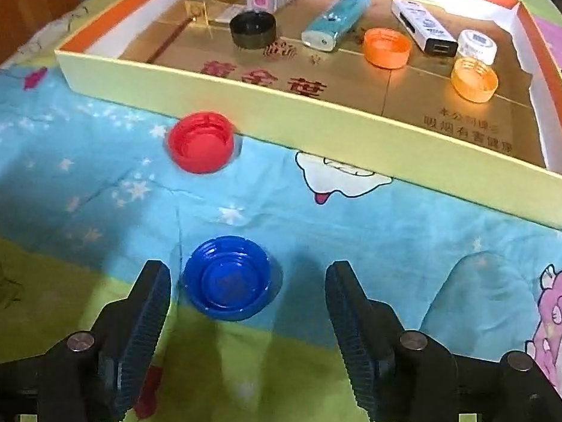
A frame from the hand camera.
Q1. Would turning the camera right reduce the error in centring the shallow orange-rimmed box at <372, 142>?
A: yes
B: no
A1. A: yes

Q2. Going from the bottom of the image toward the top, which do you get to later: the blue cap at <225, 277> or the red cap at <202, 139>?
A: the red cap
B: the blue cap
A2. A: the red cap

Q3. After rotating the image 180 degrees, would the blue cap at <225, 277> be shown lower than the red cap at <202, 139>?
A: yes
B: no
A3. B: no

